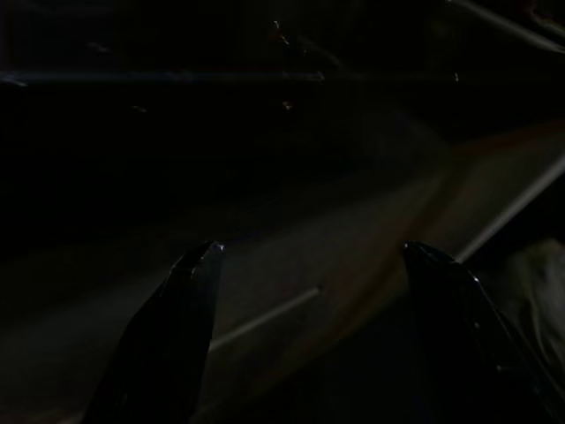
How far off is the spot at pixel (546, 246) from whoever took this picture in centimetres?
86 cm.

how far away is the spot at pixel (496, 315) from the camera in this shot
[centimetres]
7 cm.

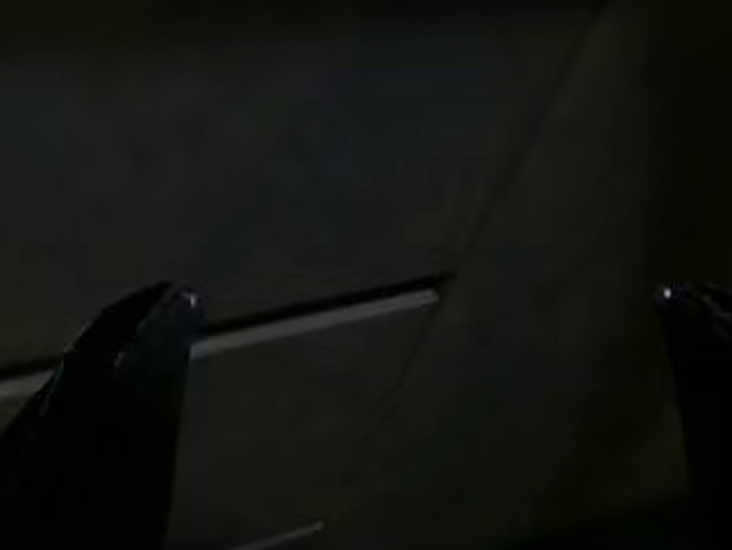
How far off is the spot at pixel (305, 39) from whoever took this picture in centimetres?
22 cm.

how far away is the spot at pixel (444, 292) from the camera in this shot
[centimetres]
34 cm.

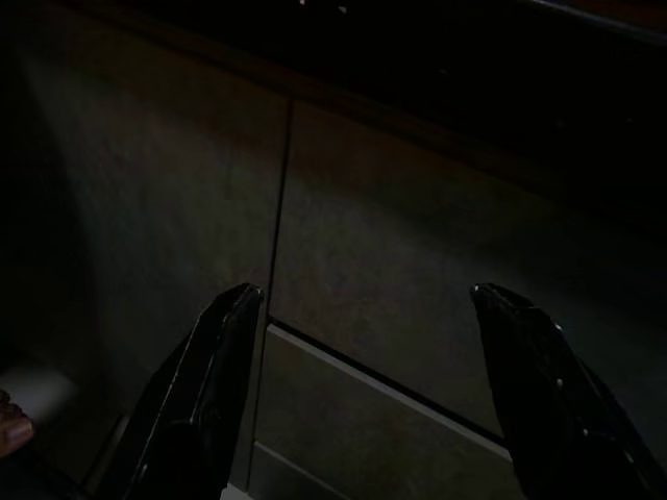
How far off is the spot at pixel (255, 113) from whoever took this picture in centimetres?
21 cm.

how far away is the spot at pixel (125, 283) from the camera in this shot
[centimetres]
37 cm.

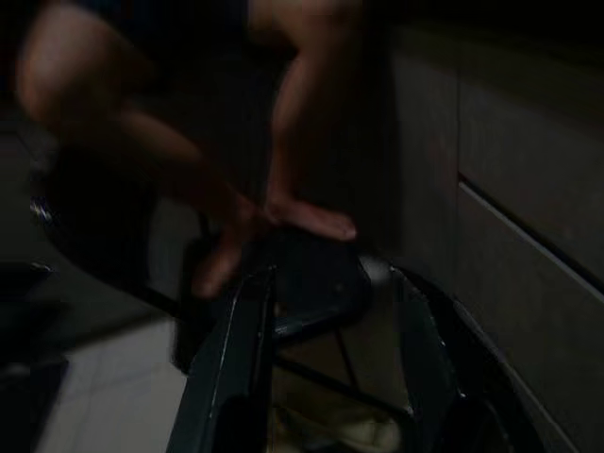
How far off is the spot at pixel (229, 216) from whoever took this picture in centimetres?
78 cm.

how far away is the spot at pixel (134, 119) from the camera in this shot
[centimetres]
60 cm.

